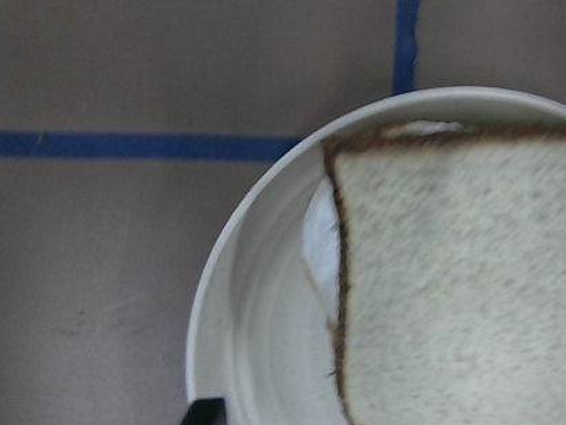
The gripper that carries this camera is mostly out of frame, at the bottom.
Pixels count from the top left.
Q1. Robot, is the bread @ column 489, row 238 under 10 centimeters from your finger tips? (Y/N)
A1. Y

